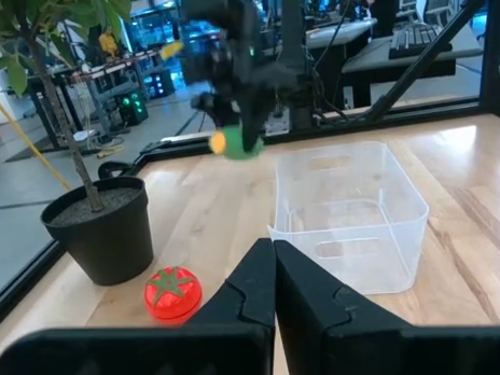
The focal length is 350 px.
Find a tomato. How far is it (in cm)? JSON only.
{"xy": [172, 295], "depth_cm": 32.1}
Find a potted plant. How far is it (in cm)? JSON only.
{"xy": [94, 219], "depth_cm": 35.6}
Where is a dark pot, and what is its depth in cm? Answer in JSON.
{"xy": [108, 244], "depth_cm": 37.9}
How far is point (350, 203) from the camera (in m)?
0.478
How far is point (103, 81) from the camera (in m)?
4.582
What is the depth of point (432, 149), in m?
0.577
